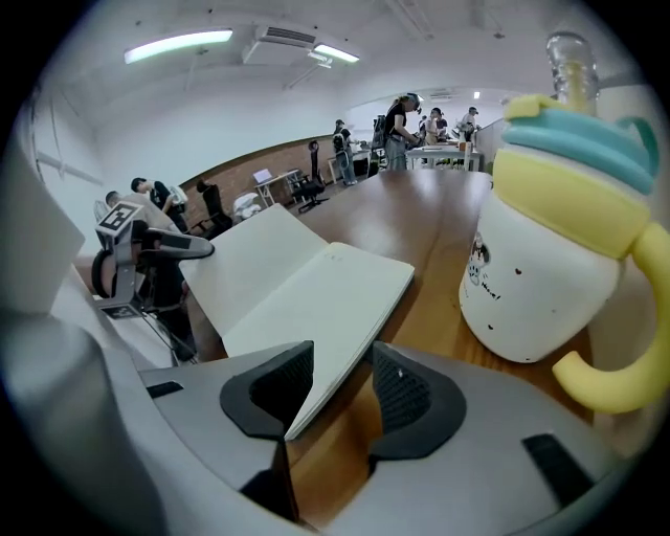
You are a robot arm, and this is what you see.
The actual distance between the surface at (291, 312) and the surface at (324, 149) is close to 4.76 metres.
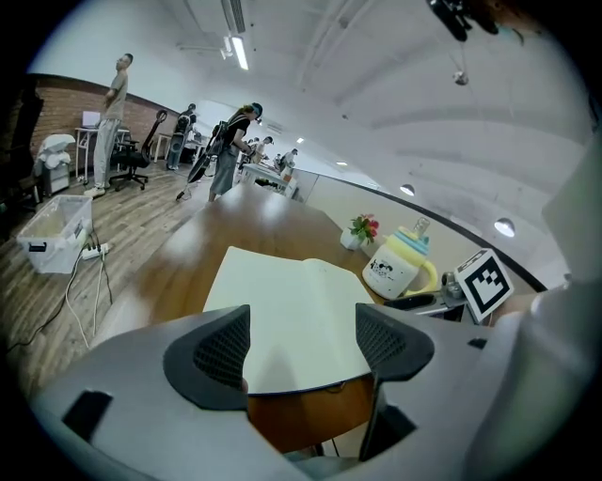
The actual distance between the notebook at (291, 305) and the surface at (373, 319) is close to 0.13 metres.
